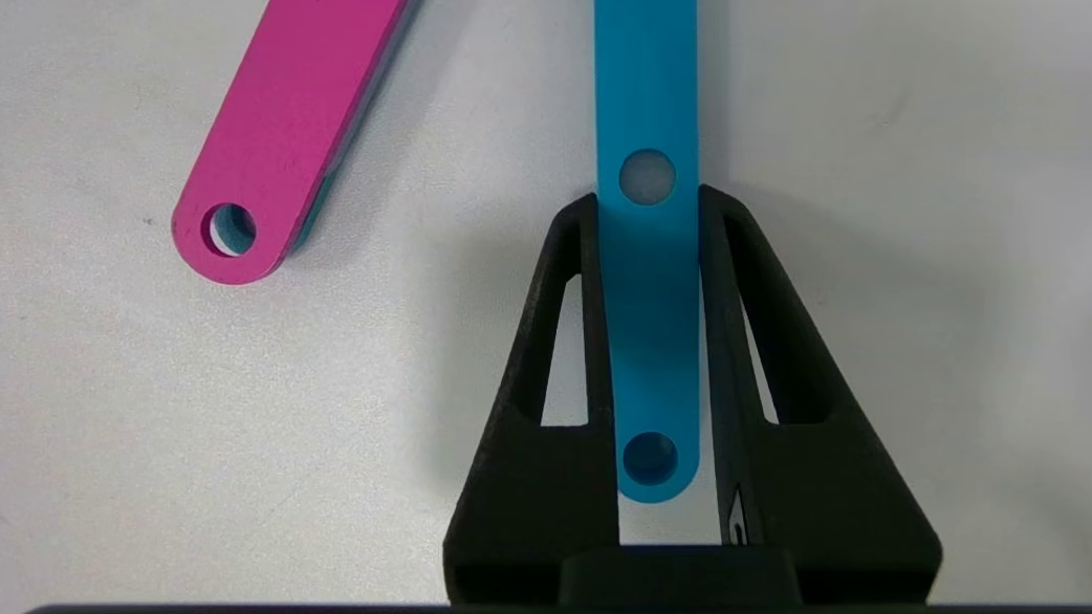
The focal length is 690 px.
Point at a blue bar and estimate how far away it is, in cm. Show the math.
Pixel: (648, 70)
Edges: (597, 182), (698, 181)
Size in the image = √((698 − 597)² + (182 − 181)²) = 101 px
Real size ≈ 1.7 cm
Distance from the camera = focal length × real size / size in the image = 690 × 1.7 / 101 = 11.6 cm
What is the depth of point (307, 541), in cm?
13.3
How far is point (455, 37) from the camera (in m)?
0.126
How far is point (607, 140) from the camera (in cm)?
11.7
